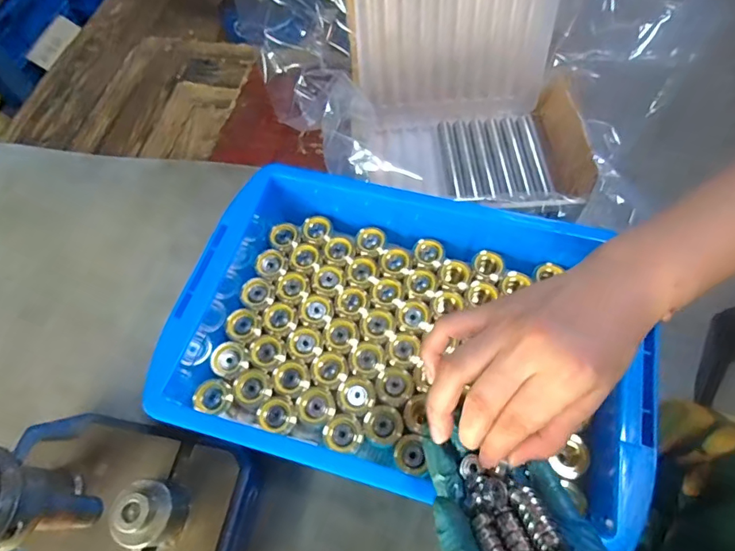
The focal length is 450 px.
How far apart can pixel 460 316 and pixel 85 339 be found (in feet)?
1.319

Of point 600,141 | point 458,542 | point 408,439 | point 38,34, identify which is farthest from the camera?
point 38,34

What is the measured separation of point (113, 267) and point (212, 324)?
183 mm

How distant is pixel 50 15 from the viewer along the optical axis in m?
1.270

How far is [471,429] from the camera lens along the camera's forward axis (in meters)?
0.243

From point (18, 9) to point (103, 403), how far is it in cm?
128.8

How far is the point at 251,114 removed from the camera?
610 mm

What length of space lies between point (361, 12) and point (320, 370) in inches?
14.92

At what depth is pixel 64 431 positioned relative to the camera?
0.383m

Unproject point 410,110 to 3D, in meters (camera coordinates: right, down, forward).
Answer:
(0.054, -0.205, 0.567)

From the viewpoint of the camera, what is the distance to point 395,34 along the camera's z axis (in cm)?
50.8

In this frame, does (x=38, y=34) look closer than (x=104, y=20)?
No

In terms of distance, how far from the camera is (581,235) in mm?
376

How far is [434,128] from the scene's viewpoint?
57.2 centimetres

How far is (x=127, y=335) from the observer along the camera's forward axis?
468mm

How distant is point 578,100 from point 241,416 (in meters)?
0.516

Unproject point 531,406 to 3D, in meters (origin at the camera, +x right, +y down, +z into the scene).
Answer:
(0.082, 0.066, 0.225)

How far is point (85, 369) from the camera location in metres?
0.454

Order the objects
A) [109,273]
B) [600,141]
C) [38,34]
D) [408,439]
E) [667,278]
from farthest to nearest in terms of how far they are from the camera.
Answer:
[38,34]
[600,141]
[109,273]
[408,439]
[667,278]

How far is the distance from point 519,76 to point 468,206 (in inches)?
9.66

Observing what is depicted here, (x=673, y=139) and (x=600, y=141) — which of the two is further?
(x=673, y=139)

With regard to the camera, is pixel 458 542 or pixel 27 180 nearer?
pixel 458 542

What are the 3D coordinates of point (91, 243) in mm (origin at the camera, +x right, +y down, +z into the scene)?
(-310, -35, 515)
